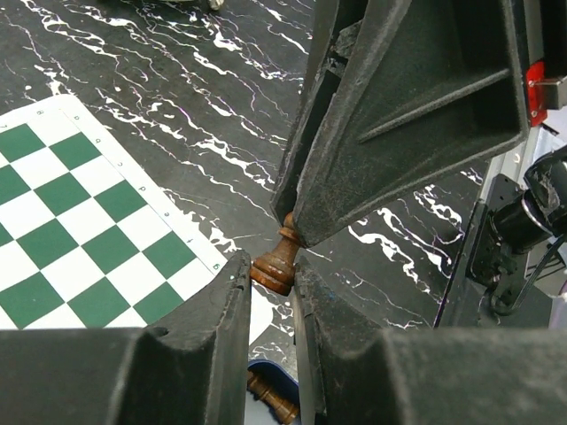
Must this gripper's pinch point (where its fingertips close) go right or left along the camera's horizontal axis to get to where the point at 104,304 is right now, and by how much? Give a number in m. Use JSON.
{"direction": "left", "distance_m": 0.148}

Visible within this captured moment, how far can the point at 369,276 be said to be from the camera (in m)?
0.42

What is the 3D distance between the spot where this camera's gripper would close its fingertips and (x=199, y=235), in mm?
244

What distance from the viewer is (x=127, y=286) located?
334 mm

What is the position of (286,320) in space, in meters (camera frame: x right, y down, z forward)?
(0.003, 0.103, 0.363)

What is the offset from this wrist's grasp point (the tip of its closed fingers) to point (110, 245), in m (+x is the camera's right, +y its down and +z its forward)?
(-0.154, 0.011, 0.199)

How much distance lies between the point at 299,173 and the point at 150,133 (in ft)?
1.12

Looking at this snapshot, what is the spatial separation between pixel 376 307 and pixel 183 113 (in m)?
0.31

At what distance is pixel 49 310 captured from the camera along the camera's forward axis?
30.6cm

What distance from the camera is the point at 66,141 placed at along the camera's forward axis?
38.7 centimetres

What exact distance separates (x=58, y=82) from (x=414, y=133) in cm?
43.5

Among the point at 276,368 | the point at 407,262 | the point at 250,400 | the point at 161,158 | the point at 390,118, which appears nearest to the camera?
the point at 390,118

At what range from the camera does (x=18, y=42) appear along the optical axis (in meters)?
0.43

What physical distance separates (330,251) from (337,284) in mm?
39

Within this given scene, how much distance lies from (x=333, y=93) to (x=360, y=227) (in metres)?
0.33

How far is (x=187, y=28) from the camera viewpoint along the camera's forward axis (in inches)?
20.89

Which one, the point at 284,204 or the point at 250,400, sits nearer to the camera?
the point at 284,204

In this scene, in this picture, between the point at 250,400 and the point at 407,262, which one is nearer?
the point at 250,400

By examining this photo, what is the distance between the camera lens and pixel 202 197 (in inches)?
15.87

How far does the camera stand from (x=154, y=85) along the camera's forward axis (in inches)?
18.20

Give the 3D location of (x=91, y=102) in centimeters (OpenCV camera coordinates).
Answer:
(-21.4, -12.3, 42.3)

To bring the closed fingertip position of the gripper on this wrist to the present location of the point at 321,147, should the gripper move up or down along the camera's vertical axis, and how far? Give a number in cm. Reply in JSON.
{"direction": "up", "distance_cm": 3.9}

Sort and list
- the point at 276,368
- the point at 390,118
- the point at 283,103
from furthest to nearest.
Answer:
1. the point at 283,103
2. the point at 276,368
3. the point at 390,118

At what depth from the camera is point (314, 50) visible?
135mm

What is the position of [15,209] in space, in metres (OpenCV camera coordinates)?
(-0.241, -0.003, 0.338)
